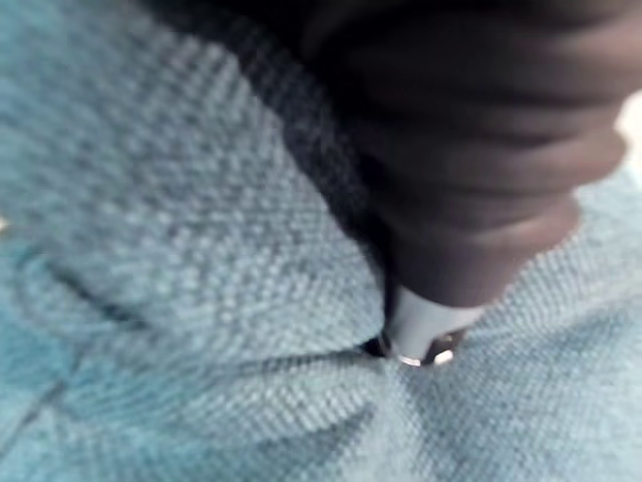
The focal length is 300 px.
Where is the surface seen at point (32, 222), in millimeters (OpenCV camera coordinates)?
(-57, -5, 58)

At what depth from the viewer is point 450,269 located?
0.248 feet

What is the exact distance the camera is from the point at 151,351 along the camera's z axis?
80 mm

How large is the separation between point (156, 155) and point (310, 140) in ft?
0.16

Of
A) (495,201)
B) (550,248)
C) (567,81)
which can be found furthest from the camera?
(550,248)

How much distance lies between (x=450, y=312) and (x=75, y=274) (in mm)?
93

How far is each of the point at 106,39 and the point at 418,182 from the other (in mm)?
52

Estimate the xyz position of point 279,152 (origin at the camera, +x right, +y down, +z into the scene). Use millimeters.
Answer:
(-12, -23, 72)

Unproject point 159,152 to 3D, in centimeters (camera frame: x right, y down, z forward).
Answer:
(-4.6, -2.7, 8.2)

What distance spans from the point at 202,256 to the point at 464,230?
0.200 ft

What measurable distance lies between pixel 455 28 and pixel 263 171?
0.168ft

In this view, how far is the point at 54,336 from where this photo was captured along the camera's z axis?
0.09 metres

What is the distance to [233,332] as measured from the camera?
7.7 cm

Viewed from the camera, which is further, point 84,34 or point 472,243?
point 472,243

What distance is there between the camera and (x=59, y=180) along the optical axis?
6.3cm

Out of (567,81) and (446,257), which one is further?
(446,257)

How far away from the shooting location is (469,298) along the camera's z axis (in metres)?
0.08

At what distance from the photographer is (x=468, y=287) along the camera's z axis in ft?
0.26

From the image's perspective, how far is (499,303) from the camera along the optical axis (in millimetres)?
86

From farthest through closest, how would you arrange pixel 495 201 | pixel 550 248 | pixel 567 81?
pixel 550 248, pixel 495 201, pixel 567 81

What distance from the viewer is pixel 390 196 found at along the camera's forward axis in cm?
6.4

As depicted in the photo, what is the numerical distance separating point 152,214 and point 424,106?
2.57 inches
